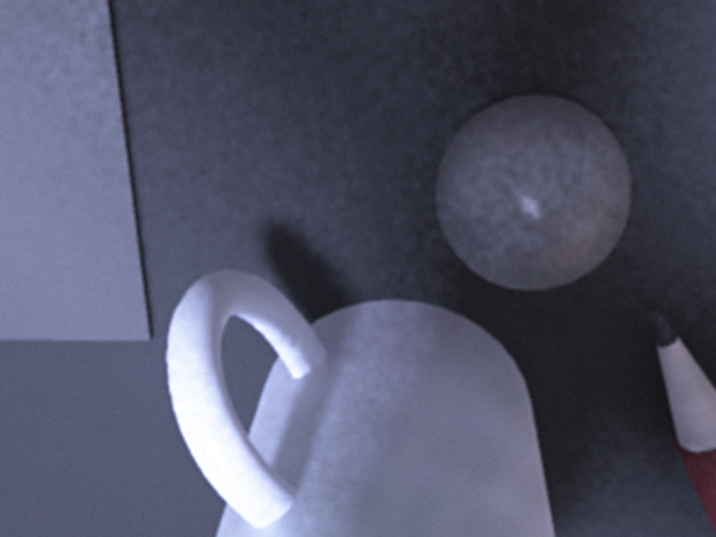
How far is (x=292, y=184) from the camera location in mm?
241

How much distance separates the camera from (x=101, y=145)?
237 millimetres

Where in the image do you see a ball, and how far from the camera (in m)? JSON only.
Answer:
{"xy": [533, 191], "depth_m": 0.194}

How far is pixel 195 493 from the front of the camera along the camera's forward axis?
0.914 feet

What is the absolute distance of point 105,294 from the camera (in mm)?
252

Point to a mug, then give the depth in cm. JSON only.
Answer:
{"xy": [372, 485], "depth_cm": 17.5}

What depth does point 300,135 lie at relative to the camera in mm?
237

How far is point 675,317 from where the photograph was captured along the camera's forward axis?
0.812 feet

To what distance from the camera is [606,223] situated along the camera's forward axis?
0.656 ft

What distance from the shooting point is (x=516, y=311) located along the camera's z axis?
0.250 metres
